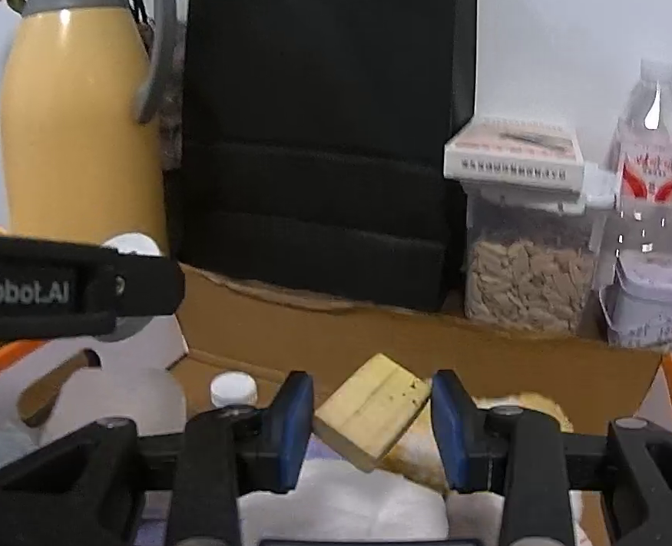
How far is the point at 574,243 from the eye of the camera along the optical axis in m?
0.401

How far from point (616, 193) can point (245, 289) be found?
0.270m

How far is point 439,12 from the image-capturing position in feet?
1.261

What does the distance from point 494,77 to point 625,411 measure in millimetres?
336

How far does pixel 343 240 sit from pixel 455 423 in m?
0.385

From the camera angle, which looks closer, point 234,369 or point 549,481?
point 549,481

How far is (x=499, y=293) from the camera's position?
43.5 centimetres

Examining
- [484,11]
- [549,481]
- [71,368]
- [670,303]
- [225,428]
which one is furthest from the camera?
[484,11]

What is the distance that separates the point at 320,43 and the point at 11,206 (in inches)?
11.44

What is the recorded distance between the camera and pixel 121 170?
0.416 m

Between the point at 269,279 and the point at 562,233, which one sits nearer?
the point at 562,233

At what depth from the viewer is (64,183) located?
0.397 meters

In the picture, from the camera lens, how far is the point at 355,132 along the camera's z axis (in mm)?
451

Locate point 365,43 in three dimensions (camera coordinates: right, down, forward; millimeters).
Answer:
(22, -180, 423)

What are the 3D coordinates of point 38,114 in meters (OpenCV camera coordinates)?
(-0.225, -0.116, 0.377)

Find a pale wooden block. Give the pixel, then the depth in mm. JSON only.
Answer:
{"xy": [374, 418], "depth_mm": 139}

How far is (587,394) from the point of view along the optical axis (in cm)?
29.7

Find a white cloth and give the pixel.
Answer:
(341, 511)

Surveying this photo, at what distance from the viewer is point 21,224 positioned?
1.358 feet
